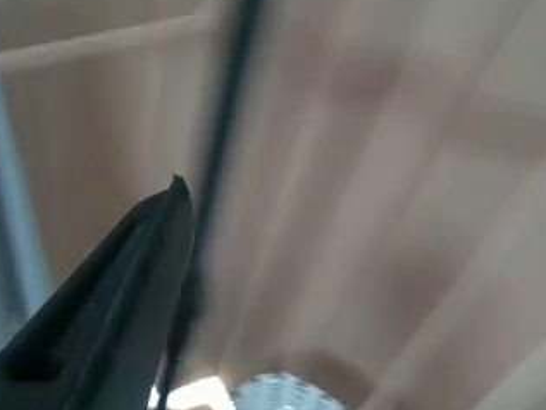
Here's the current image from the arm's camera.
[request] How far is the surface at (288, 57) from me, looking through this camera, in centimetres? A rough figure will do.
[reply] 55 centimetres
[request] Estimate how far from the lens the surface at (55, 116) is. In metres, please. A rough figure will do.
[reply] 0.64 metres
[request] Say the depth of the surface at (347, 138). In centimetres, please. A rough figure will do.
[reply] 61 centimetres
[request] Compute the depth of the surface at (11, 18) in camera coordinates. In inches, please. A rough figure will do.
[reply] 22 inches
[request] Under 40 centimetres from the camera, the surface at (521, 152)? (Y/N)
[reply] N
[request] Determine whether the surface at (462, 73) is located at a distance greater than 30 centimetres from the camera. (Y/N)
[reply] Y
